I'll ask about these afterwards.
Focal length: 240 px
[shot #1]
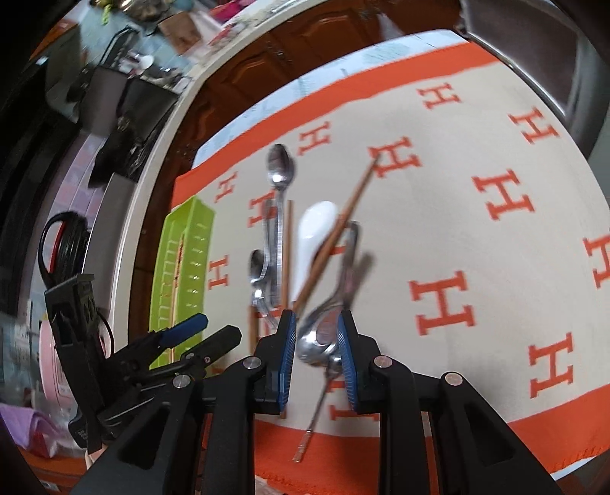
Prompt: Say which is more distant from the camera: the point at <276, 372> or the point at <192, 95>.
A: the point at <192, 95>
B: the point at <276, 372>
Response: A: the point at <192, 95>

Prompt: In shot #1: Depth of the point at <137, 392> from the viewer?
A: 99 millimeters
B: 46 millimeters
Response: A: 99 millimeters

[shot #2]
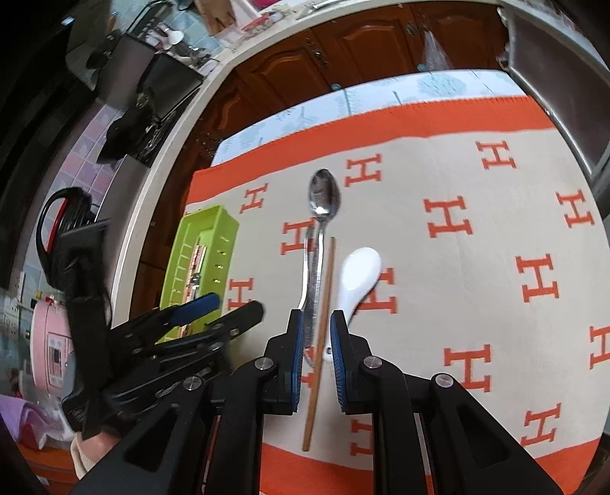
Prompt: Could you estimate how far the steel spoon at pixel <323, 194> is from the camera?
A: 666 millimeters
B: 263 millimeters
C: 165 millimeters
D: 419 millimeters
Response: B: 263 millimeters

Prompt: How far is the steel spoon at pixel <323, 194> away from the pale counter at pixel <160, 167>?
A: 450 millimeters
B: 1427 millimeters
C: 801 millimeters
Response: A: 450 millimeters

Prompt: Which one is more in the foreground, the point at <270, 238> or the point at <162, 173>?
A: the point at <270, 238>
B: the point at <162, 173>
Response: A: the point at <270, 238>

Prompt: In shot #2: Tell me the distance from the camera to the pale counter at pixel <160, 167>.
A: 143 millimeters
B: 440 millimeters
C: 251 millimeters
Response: B: 440 millimeters

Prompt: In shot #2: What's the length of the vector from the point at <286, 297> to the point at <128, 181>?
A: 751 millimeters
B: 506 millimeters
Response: B: 506 millimeters

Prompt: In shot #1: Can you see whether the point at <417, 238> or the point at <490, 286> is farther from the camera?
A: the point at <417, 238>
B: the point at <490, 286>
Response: A: the point at <417, 238>

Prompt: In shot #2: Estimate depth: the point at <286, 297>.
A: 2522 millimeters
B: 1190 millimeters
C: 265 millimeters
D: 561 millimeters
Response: C: 265 millimeters

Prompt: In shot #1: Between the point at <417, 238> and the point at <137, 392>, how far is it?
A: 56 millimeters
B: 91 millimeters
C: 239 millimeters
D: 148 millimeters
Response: C: 239 millimeters

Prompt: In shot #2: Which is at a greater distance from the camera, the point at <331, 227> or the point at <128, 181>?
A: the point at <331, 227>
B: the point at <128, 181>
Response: B: the point at <128, 181>

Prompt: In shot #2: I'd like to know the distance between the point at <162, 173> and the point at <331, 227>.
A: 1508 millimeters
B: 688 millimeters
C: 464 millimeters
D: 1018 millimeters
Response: C: 464 millimeters

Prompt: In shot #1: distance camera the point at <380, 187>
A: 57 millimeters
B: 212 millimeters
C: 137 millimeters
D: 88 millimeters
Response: B: 212 millimeters

